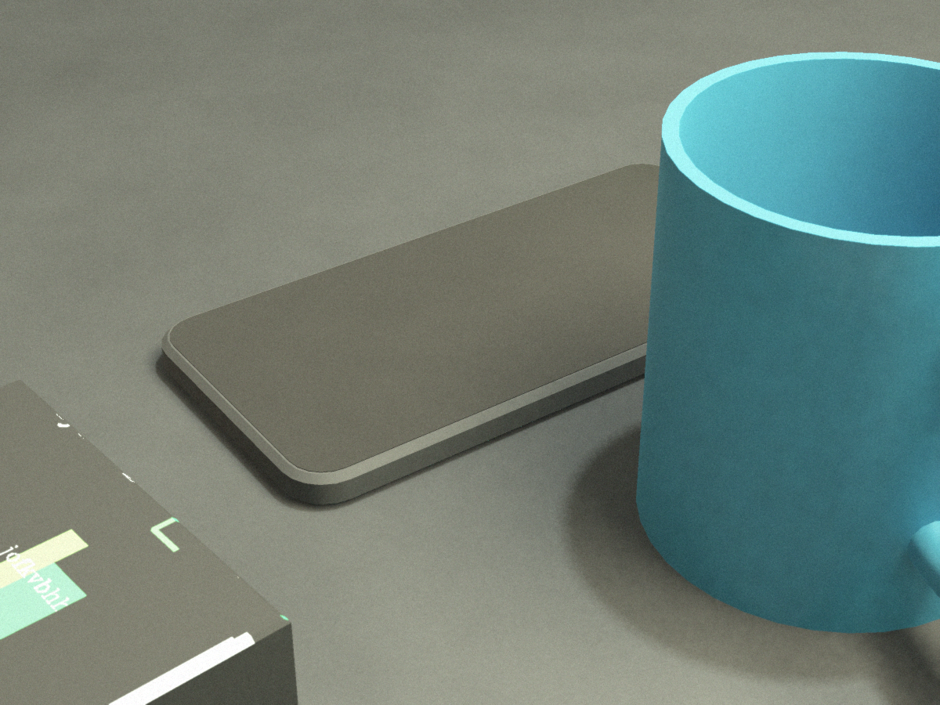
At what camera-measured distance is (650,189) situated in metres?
0.428

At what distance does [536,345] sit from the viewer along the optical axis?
14.48 inches

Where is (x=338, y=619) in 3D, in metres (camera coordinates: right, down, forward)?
(-0.024, 0.050, 0.307)

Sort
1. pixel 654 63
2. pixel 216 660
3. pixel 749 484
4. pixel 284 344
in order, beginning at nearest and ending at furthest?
1. pixel 216 660
2. pixel 749 484
3. pixel 284 344
4. pixel 654 63

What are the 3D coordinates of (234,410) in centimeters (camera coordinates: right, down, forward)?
(-5.0, 1.2, 34.8)

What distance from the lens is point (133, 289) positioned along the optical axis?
15.88 inches

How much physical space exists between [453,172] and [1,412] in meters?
0.187

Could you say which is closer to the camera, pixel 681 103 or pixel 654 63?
pixel 681 103

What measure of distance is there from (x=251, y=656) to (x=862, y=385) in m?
0.109

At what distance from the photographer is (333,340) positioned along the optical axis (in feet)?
1.213

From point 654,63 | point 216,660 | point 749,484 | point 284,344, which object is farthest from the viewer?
point 654,63

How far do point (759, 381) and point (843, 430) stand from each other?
16 millimetres

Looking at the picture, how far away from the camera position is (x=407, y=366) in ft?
1.185

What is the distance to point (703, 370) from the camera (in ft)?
0.949

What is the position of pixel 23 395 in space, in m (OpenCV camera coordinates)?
(-0.081, 0.008, 0.300)

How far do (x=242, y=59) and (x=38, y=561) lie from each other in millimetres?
283

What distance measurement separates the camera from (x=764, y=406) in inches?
11.12

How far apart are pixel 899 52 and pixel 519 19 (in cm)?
12.2

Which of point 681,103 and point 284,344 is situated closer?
point 681,103

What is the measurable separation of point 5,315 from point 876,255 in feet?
0.723

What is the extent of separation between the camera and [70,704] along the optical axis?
23.6 cm

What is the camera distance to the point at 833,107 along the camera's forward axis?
32.3cm

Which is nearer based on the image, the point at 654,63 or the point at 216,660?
the point at 216,660
